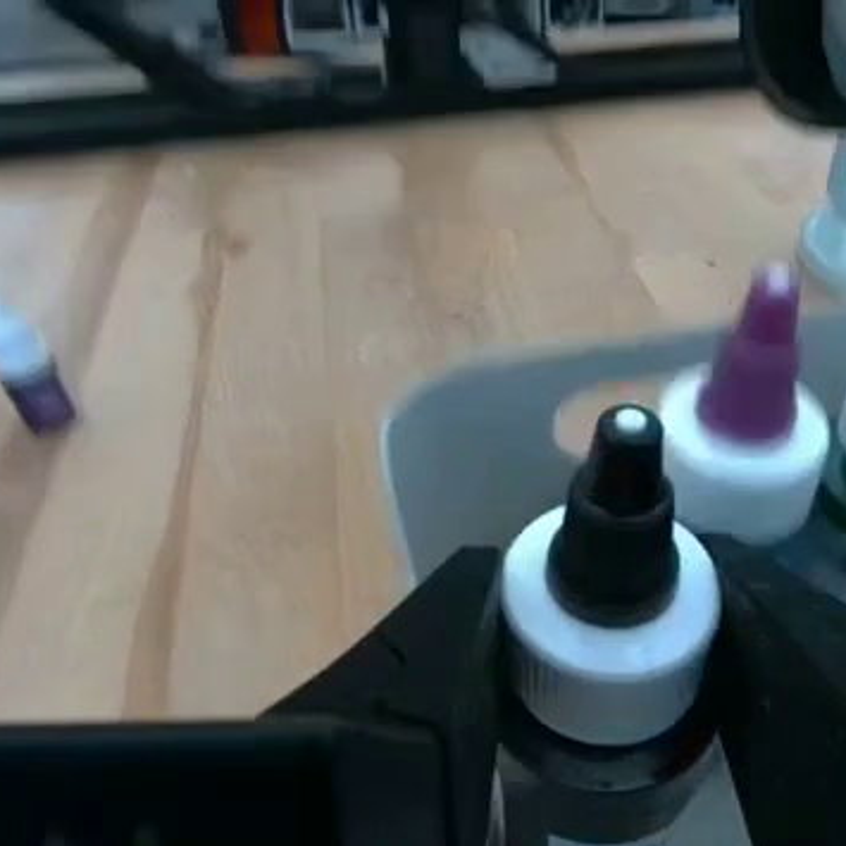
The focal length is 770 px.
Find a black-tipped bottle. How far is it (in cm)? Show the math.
Location: (611, 561)
Opposite edges: (508, 631), (713, 631)
Size in pixels = 713 - 508 = 205 px
True size ≈ 2.3 cm
Depth = focal length * true size / size in pixels = 770 * 2.3 / 205 = 8.6 cm
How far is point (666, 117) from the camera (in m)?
0.51
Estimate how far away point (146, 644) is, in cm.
20.9
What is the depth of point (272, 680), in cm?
20.0
